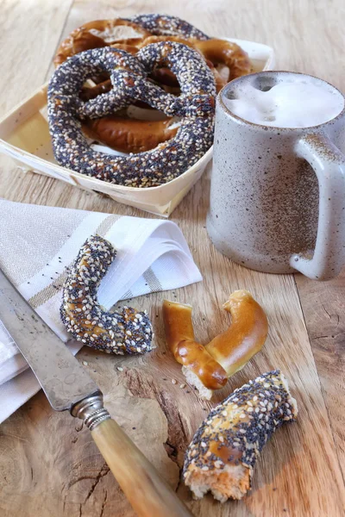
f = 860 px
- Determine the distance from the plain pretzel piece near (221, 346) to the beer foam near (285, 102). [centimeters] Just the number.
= 15.2
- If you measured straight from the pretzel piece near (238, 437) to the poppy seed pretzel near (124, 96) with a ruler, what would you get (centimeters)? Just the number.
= 30.1
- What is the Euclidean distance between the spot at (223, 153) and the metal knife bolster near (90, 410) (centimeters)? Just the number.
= 18.4
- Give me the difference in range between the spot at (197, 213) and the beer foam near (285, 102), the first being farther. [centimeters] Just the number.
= 11.1
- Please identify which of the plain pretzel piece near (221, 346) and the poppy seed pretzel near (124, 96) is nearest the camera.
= plain pretzel piece
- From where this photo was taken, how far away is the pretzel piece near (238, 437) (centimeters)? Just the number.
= 44.3
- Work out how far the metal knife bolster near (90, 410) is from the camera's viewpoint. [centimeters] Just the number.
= 45.0
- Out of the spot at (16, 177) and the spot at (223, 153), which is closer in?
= spot at (223, 153)
